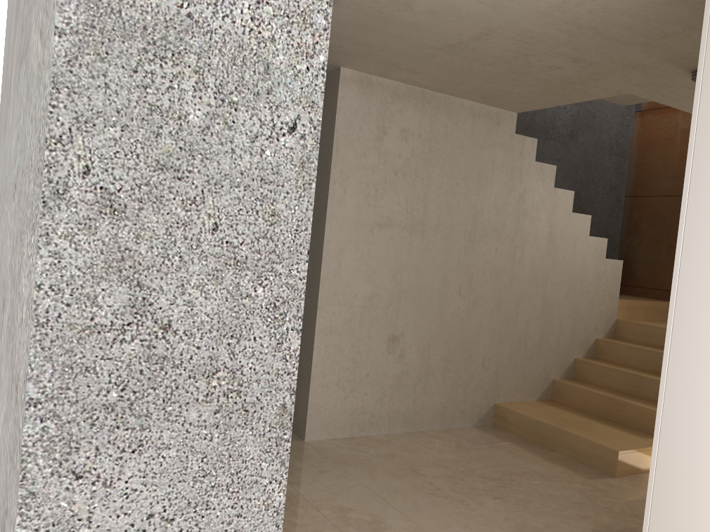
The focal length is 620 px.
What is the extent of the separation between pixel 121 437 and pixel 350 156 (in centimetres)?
383

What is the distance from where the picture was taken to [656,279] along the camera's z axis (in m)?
6.50

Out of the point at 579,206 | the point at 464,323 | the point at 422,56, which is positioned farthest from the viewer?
the point at 579,206

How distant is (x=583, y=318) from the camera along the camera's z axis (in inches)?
217

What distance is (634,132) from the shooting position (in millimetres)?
6838

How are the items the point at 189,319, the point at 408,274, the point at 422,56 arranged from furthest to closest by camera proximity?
1. the point at 408,274
2. the point at 422,56
3. the point at 189,319

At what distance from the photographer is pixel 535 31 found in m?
3.12

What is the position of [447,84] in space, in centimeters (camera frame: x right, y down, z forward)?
(63, -124, 427)

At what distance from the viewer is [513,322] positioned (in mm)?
5077

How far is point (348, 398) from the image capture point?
4.33 metres

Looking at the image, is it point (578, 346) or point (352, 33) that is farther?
point (578, 346)

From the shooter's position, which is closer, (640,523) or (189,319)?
(189,319)

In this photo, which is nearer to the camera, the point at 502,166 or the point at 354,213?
the point at 354,213

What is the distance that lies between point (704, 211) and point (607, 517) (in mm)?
2075

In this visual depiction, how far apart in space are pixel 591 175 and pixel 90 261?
6778 millimetres

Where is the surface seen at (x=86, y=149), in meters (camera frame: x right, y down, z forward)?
(-0.18, -0.08, 0.42)

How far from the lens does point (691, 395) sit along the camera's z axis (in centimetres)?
206

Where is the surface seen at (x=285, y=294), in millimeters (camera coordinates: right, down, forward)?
(-56, 23, 507)

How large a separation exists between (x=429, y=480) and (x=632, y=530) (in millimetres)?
1104

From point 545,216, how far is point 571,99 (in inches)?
43.8

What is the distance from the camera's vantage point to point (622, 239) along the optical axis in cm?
688

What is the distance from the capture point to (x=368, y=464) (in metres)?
3.87

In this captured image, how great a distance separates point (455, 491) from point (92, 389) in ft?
11.3
